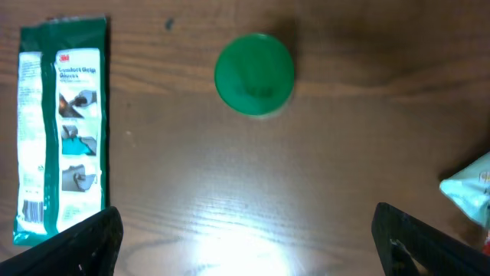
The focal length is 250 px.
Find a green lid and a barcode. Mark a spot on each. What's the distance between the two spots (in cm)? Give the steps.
Green lid: pixel (254, 70), depth ≈ 19.9 cm
Barcode: pixel (33, 210), depth ≈ 32.6 cm
Offset in the image plane ≈ 32.5 cm
Depth offset = 32.6 − 19.9 = 12.7 cm
Straight-line distance = √(offset in the image plane² + depth offset²) = √(32.5² + 12.7²) = 34.9 cm
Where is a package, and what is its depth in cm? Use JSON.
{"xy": [465, 187], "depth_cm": 23.2}
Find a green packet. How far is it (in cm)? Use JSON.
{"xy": [62, 119], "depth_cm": 31.5}
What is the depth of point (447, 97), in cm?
24.8
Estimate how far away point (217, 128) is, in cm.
29.4
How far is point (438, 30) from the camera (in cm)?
24.8
